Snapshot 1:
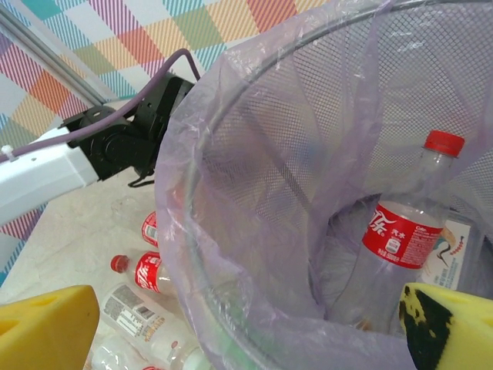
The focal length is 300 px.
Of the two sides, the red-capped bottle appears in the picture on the right.
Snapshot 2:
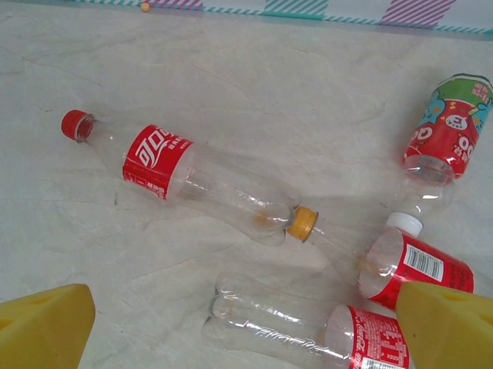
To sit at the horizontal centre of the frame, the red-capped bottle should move right.
